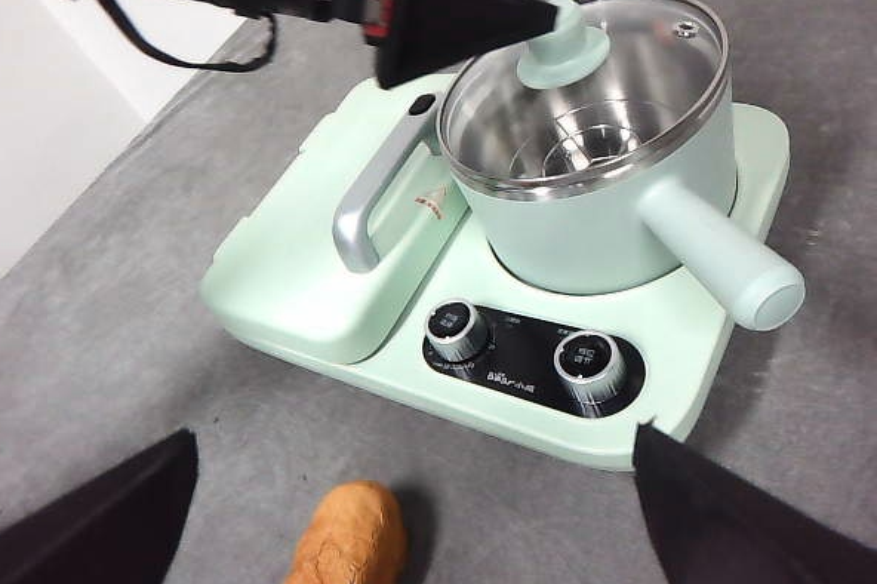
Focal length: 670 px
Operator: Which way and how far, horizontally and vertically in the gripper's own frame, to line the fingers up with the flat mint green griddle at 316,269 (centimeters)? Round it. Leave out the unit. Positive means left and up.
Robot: (+7, -8)
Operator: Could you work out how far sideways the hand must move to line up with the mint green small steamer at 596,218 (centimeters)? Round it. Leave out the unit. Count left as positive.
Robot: -9
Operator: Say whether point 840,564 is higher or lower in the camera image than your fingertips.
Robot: lower
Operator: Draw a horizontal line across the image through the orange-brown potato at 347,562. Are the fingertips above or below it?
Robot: above
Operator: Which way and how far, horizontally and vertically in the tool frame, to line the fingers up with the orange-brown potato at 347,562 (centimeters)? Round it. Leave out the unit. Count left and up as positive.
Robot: (+4, -19)
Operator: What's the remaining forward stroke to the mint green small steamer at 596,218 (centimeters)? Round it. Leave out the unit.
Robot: 22
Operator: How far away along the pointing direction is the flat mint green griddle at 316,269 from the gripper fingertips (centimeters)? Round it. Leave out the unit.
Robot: 32
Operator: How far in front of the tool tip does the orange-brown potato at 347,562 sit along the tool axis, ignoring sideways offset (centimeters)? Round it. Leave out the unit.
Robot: 17
